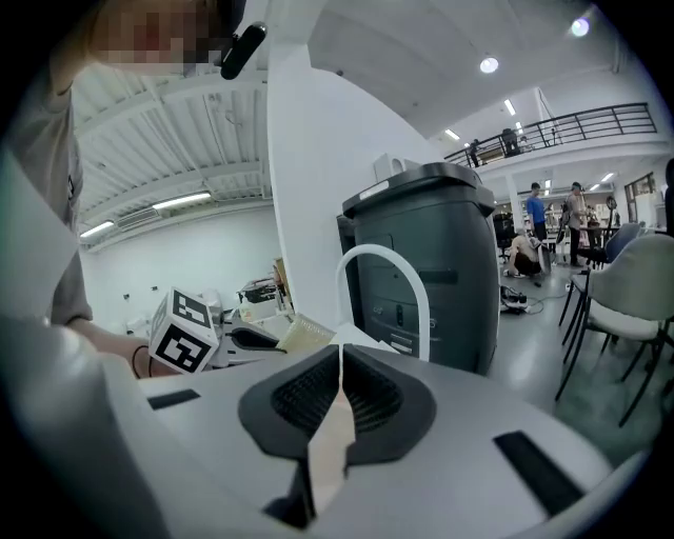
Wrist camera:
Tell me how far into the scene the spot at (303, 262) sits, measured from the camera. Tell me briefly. Depth: 63.5 cm.
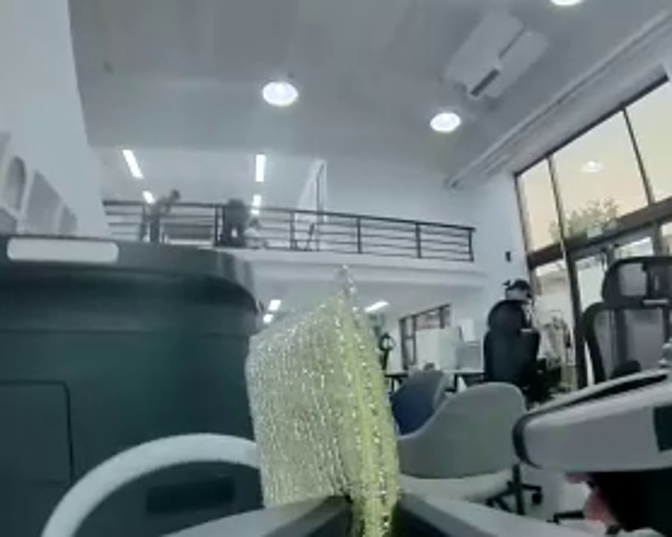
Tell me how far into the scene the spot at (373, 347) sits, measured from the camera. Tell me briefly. Depth: 10.7 cm.
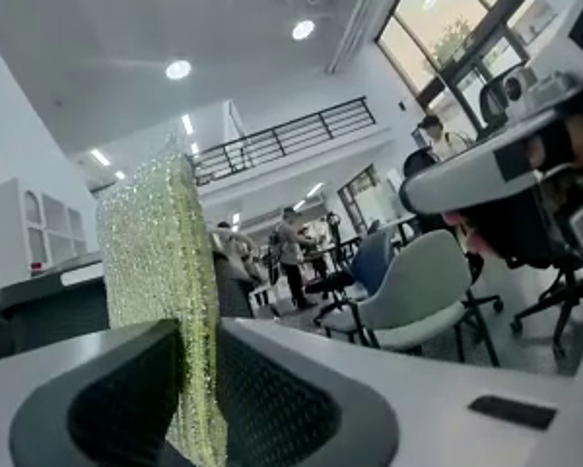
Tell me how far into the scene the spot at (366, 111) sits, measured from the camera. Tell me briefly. Depth: 667.7 cm.
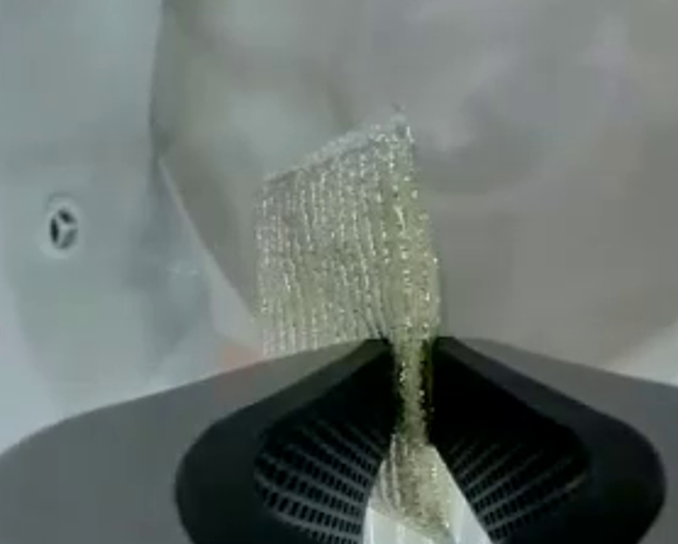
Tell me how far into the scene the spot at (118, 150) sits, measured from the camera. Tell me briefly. Depth: 18.4 cm.
